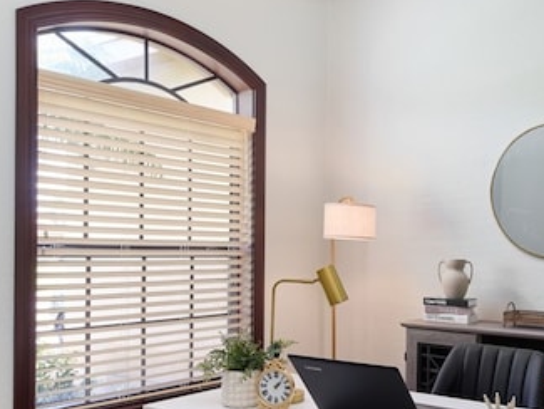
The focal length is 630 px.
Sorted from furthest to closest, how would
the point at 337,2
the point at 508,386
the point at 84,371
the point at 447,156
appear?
the point at 337,2
the point at 447,156
the point at 84,371
the point at 508,386

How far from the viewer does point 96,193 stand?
328cm

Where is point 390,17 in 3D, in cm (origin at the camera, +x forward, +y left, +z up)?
(416, -78, 122)

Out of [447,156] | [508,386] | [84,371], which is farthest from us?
[447,156]

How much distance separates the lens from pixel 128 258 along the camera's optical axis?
3.38 meters

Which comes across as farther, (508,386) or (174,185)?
(174,185)

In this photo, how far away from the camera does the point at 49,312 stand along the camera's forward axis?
3.11 meters

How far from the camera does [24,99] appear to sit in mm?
3005

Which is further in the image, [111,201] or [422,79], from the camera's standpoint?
[422,79]

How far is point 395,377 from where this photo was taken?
164 cm

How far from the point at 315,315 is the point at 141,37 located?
6.74 ft

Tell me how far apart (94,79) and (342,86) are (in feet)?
5.57

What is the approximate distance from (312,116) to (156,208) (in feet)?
4.60

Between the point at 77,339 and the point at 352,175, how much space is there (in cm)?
201

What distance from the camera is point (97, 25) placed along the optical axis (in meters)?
3.39

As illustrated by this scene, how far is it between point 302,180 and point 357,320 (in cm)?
101

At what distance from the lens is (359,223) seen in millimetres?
3654

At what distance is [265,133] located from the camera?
13.3 ft

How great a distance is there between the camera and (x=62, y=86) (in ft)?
10.4

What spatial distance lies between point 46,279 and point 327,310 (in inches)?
75.7

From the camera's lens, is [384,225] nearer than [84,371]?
No

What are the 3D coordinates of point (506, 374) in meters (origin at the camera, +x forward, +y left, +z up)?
(2.33, -0.91, -0.66)

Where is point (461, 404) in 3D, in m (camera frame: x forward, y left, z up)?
(2.08, -0.65, -0.69)
